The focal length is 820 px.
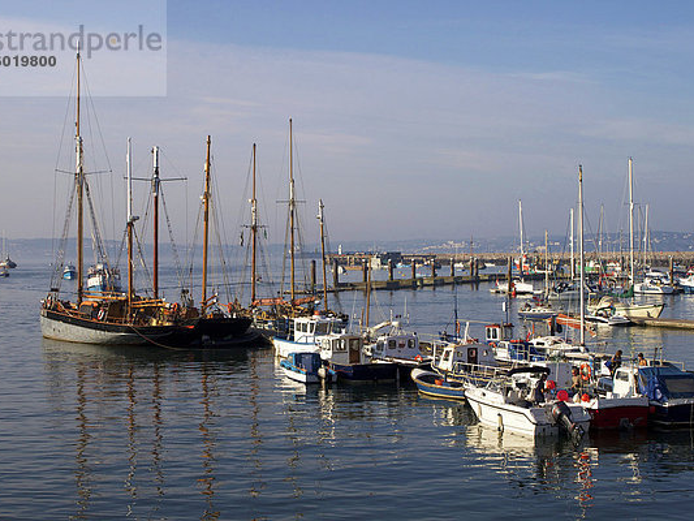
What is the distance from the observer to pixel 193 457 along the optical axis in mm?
33138

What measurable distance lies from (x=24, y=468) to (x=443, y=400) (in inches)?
874

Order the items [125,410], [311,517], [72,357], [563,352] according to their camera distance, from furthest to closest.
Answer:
[72,357] → [563,352] → [125,410] → [311,517]

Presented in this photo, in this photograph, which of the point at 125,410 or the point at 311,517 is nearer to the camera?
the point at 311,517

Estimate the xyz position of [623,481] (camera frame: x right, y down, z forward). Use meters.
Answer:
(10.01, 8.01, 29.62)

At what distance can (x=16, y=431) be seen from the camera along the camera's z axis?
1521 inches

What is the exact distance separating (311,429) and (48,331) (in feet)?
159

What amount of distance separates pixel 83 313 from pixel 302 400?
120 ft

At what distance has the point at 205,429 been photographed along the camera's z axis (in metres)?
38.6

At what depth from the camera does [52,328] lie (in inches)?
3072

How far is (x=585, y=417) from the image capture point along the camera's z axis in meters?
34.9

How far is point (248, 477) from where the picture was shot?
30346 mm

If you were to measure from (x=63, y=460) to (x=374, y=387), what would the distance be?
836 inches

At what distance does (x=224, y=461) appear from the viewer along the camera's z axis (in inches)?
1277

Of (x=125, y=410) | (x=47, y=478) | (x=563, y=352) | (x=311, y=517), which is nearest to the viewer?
(x=311, y=517)

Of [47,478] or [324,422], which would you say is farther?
[324,422]

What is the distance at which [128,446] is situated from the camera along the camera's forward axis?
116ft

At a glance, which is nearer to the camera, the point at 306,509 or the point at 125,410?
the point at 306,509

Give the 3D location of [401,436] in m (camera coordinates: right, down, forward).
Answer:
(2.46, 7.93, 36.84)

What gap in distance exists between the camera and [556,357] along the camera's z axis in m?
49.6

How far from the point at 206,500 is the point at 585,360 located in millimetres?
29582

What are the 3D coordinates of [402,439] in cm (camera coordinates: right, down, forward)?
(248, 793, 3631)

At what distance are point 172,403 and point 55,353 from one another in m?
27.5
